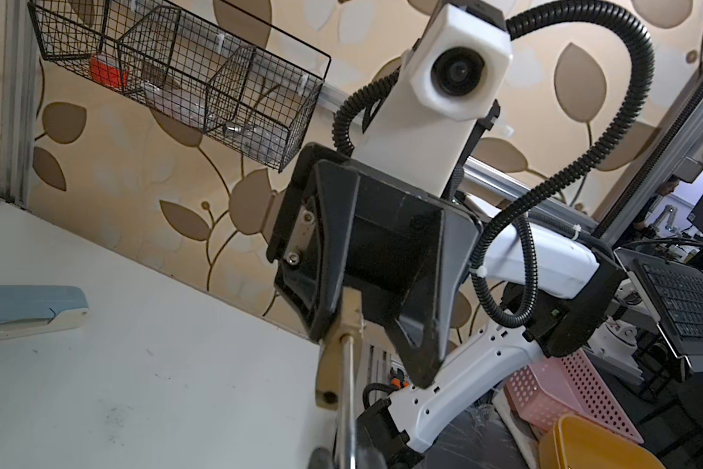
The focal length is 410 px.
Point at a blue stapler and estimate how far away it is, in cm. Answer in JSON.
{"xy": [17, 312], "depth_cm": 54.9}
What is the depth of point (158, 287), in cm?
74.8
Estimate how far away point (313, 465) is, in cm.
8.7
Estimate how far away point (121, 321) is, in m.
0.659
